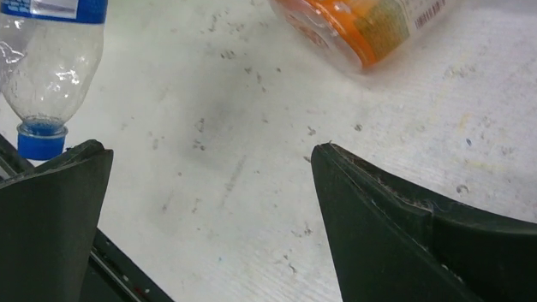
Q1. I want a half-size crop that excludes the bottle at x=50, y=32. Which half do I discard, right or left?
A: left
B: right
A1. A

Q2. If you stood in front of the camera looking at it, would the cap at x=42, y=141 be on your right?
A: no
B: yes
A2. B

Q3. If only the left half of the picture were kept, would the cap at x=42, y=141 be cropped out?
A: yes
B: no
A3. B

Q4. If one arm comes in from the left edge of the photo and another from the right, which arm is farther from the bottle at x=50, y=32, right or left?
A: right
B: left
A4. A

